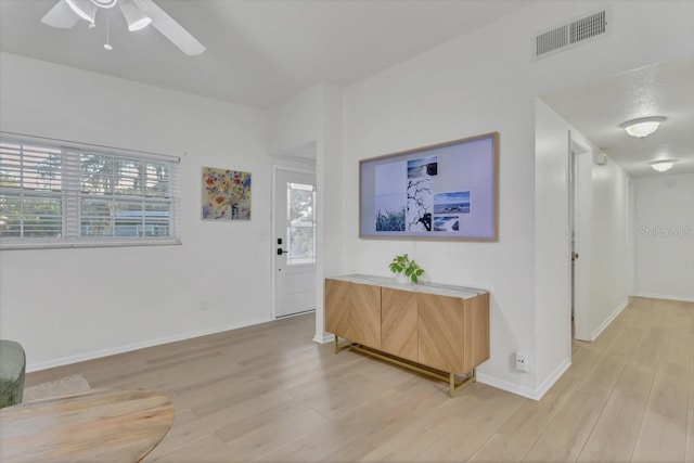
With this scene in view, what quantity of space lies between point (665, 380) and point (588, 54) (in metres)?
2.54

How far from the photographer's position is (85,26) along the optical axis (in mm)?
2645

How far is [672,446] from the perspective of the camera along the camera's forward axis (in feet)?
6.29

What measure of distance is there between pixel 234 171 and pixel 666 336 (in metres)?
5.17

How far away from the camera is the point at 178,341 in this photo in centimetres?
381

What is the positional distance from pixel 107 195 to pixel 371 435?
10.8 feet

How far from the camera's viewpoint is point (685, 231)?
11.0 feet

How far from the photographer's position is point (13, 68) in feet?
9.85

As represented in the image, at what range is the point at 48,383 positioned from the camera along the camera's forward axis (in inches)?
110

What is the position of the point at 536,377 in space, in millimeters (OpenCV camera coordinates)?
(1337, 1035, 2453)

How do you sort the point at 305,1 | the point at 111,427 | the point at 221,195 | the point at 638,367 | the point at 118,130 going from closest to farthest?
the point at 111,427, the point at 305,1, the point at 638,367, the point at 118,130, the point at 221,195

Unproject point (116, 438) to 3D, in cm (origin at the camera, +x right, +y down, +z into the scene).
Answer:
(-70, 63, 106)

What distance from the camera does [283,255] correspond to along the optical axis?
4719 millimetres

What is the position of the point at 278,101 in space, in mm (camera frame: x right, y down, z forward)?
(-842, -1592, 4246)

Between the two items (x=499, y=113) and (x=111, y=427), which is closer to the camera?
(x=111, y=427)

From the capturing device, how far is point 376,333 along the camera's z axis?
9.91 ft

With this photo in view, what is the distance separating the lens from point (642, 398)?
8.01ft

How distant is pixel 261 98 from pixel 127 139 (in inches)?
59.4

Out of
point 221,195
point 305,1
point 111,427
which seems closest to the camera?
point 111,427

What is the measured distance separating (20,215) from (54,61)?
1.42m

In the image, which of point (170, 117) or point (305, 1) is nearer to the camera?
point (305, 1)

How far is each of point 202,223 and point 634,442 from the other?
13.5ft
